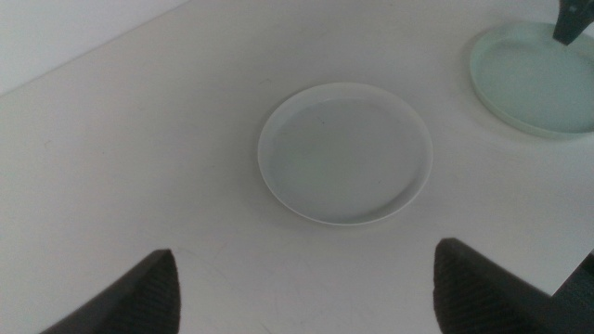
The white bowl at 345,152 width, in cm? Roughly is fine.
19 cm
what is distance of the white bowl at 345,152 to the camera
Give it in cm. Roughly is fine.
47 cm.
